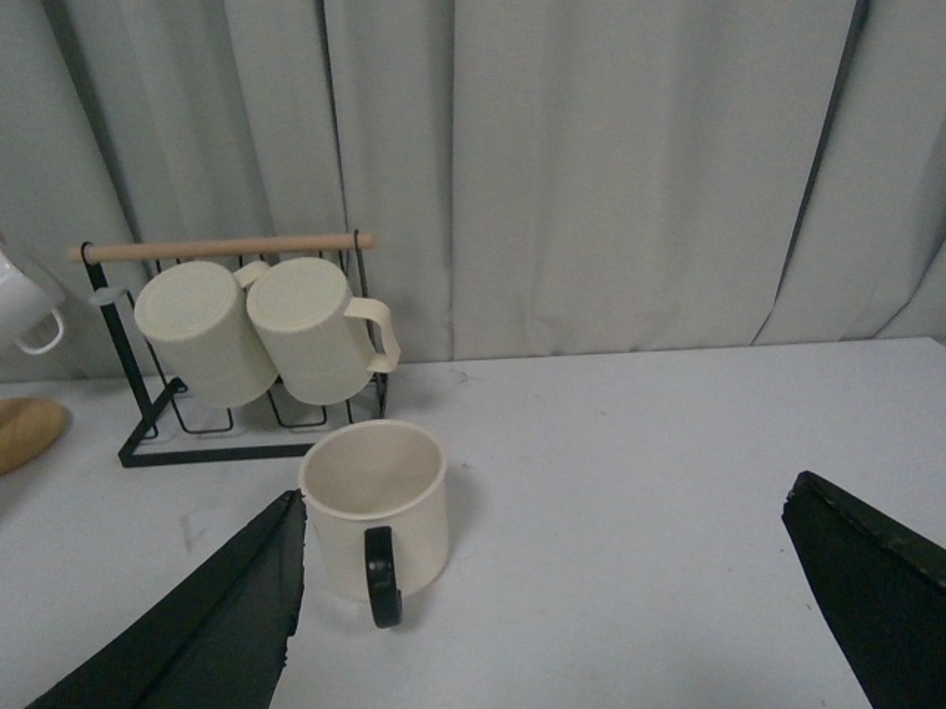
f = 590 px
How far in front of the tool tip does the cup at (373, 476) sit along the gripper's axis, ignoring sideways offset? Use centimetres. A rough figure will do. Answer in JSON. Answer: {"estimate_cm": 26}
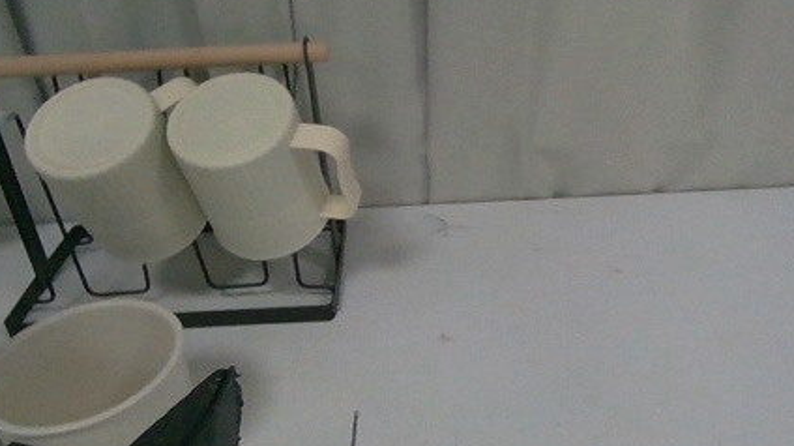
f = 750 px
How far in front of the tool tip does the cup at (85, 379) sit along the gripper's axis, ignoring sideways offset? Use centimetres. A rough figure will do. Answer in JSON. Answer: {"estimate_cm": 23}
